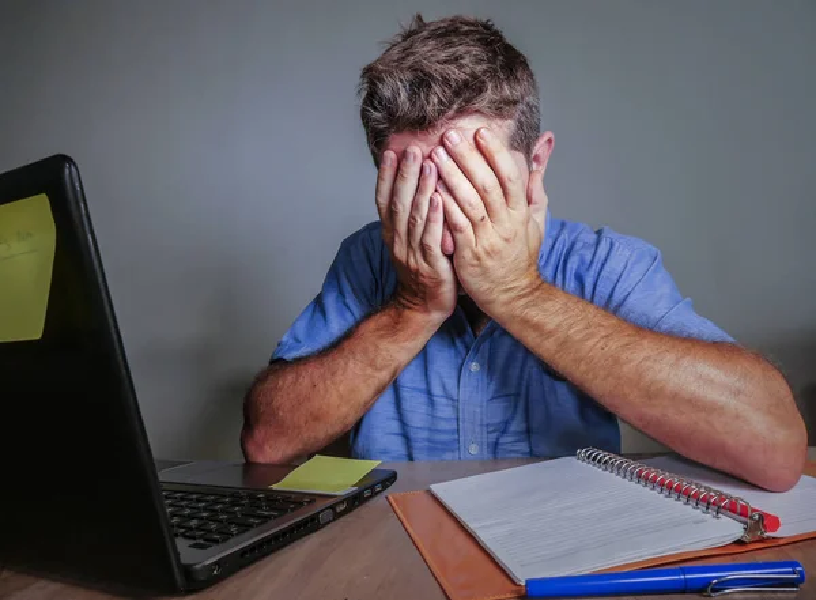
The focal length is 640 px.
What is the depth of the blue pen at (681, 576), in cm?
42.3
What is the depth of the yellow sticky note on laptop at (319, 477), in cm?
73.9
